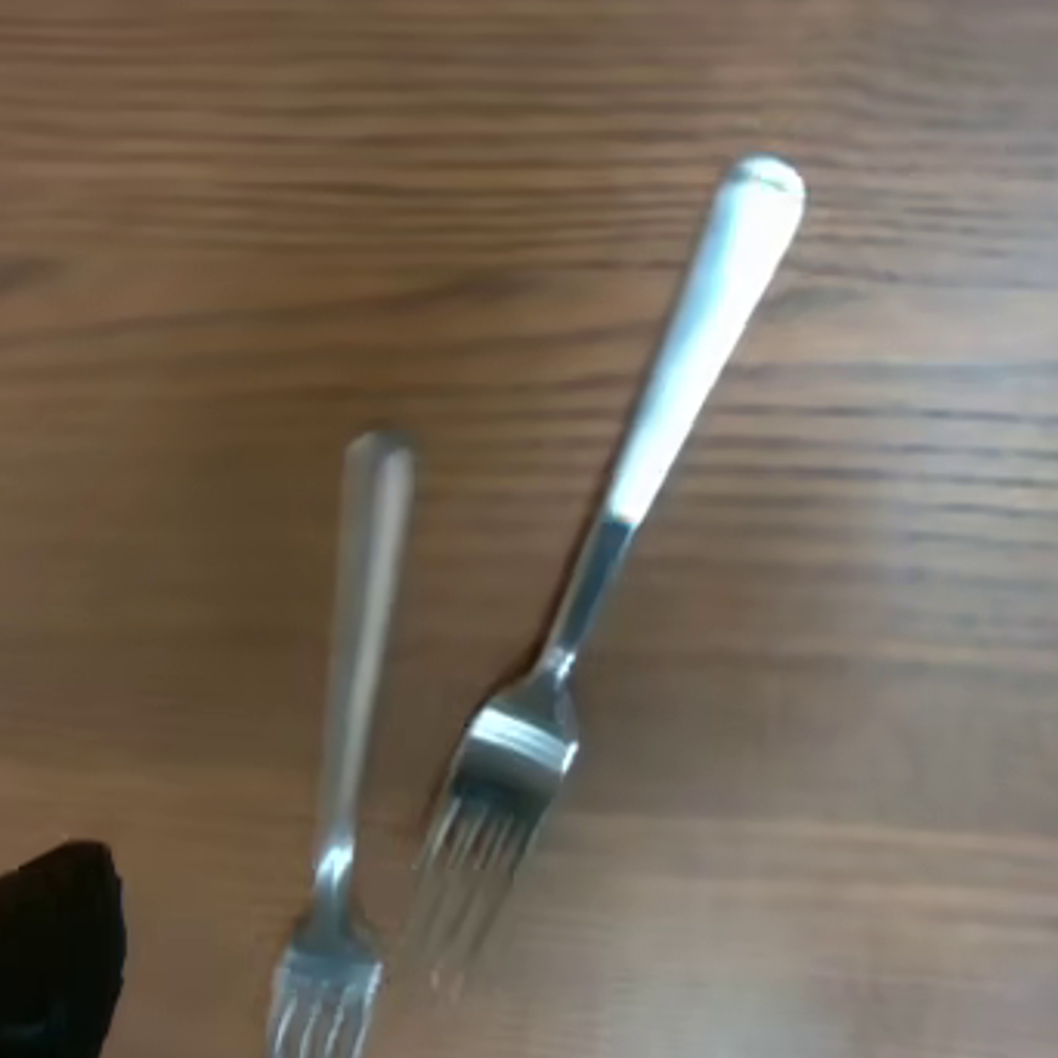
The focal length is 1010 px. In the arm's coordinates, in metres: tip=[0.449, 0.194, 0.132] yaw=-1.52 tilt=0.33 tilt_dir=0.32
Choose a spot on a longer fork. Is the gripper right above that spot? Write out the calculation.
Longer fork: at (620, 552)
Spot straight below the gripper: (666, 605)
Error right in the image ≈ -0.010 m
Error up in the image ≈ 0.012 m
Image right, in the arm's axes = (cos(yaw), sin(yaw)) = (cos(-1.52), sin(-1.52)) = (0.051, -0.999)
Image up, in the arm's axes = (-sin(yaw), cos(yaw)) = (0.999, 0.051)
Move = error right * image right + error up * image up = -0.010 * (0.051, -0.999) + 0.012 * (0.999, 0.051) = (0.011, 0.011) m
Target = tip + move = (0.449, 0.194) + (0.011, 0.011) = (0.460, 0.205) m
Distance to move = sqrt(0.011^2 + 0.011^2) = 0.016 m
Lined up (within 0.02 m)? 0.016 < 0.02, so yes
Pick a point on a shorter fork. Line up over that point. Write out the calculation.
Shorter fork: at (357, 722)
Spot straight below the gripper: (666, 605)
Error right in the image ≈ -0.074 m
Error up in the image ≈ -0.030 m
Image right, in the arm's axes = (cos(yaw), sin(yaw)) = (cos(-1.52), sin(-1.52)) = (0.051, -0.999)
Image up, in the arm's axes = (-sin(yaw), cos(yaw)) = (0.999, 0.051)
Move = error right * image right + error up * image up = -0.074 * (0.051, -0.999) + (-0.030) * (0.999, 0.051) = (-0.034, 0.072) m
Target = tip + move = (0.449, 0.194) + (-0.034, 0.072) = (0.415, 0.266) m
Distance to move = sqrt((-0.034)^2 + 0.072^2) = 0.080 m
Already lined up (within 0.02 m)? 0.080 >= 0.02, so no
